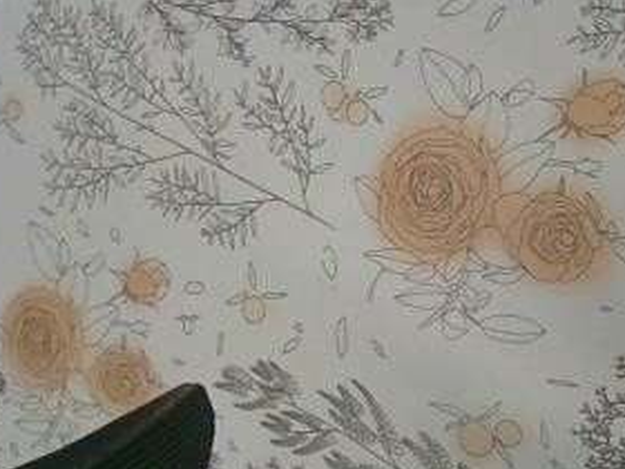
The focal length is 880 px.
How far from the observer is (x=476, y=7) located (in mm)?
268

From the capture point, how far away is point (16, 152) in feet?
1.189

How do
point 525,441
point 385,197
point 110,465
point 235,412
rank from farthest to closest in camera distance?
point 235,412 → point 385,197 → point 525,441 → point 110,465

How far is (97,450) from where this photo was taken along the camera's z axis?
4.52 inches

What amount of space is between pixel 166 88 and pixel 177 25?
22 millimetres

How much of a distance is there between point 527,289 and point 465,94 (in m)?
0.063

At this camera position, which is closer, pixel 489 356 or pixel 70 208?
pixel 489 356

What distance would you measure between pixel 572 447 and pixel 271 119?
146 millimetres

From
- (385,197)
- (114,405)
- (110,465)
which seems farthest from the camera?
(114,405)

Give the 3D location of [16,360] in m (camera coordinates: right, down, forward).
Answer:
(-0.113, 0.050, 0.361)

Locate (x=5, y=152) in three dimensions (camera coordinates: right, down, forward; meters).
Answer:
(-0.116, -0.031, 0.366)

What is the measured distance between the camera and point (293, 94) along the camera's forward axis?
0.984 ft

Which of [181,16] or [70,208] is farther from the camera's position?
[70,208]

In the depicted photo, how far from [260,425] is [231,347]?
0.094 feet

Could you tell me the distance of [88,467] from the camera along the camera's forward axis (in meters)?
0.108

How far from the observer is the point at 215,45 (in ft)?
1.037

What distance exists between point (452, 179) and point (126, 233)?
12.8 cm

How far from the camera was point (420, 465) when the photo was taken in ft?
0.898

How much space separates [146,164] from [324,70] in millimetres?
78

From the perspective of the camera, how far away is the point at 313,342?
29.4 centimetres

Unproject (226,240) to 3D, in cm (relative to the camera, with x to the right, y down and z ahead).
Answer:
(-2.9, 0.2, 31.3)

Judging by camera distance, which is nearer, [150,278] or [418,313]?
[418,313]

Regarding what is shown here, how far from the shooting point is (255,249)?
0.306 meters
